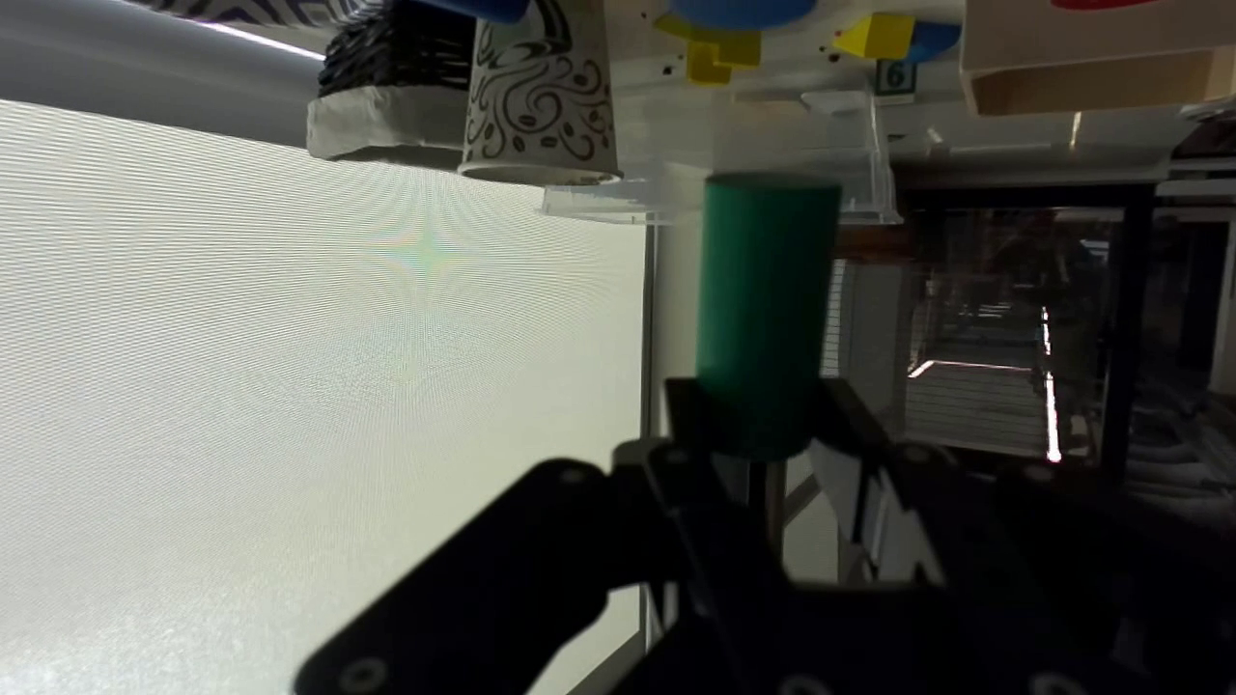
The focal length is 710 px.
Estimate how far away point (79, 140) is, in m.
0.53
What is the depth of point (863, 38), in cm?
45.4
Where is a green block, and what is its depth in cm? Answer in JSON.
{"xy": [769, 300], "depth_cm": 14.4}
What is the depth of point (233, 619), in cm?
66.3
